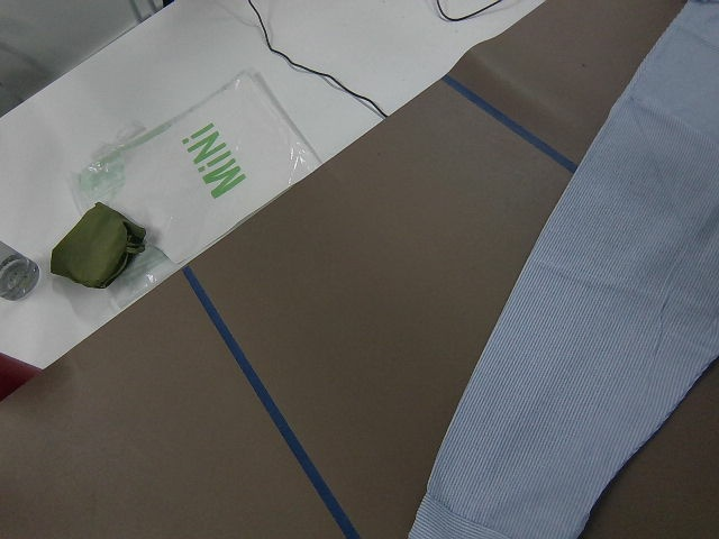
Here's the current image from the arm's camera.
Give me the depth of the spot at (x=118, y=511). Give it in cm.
50.1

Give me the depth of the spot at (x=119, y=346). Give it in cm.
58.7

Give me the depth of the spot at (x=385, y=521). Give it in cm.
44.4

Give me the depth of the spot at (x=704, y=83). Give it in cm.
56.9

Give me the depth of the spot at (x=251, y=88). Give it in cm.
89.4

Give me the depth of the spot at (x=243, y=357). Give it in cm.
54.6

